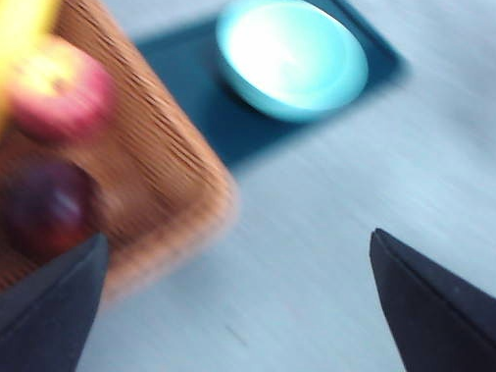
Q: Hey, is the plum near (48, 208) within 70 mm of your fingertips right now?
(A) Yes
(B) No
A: (B)
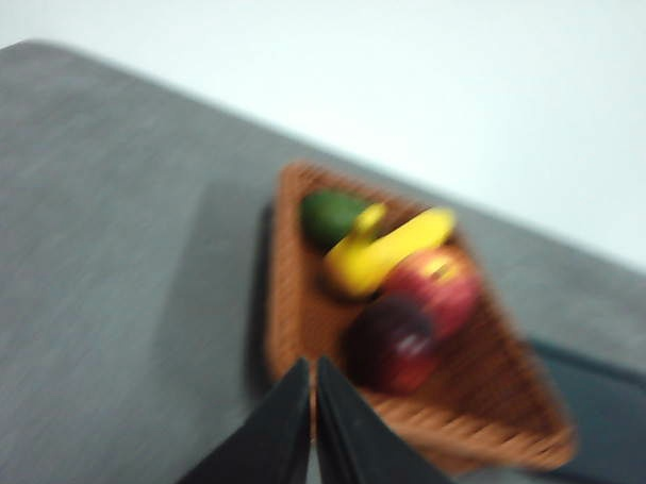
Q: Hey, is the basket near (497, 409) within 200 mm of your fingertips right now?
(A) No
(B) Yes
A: (A)
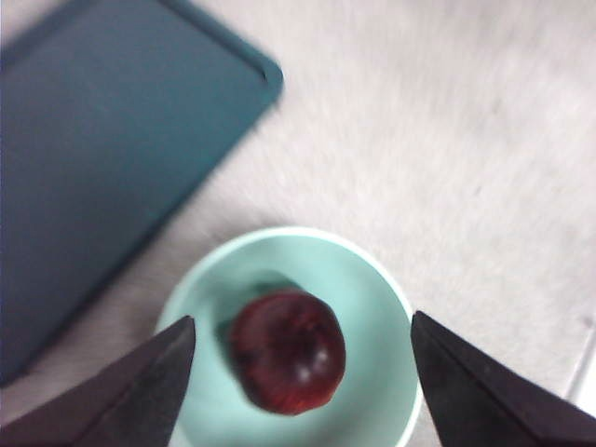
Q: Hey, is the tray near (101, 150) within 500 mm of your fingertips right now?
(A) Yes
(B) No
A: (A)
